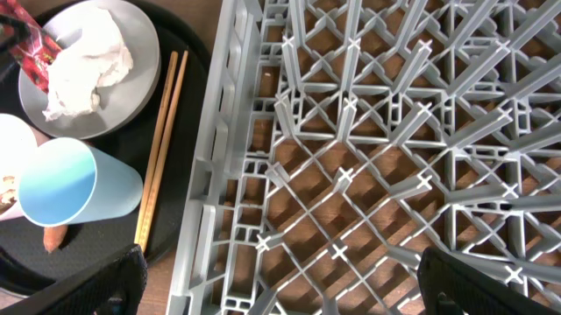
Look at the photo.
Q1. Check the wrist cam and decide if the hand goes up or down to aim at the shallow black tray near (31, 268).
A1. In the picture, down.

Q2. Measure the sideways offset of the shallow black tray from the jaws. I need it in inches. Roughly is fine.
A2. Roughly 11 in left.

Q3. In image terms, is the chopstick near (162, 154) left of the end effector?
A3. Yes.

Q4. how much distance between gripper fingers and the cup near (81, 187)
I need it in inches. Roughly is fine.
A4. About 12 in.

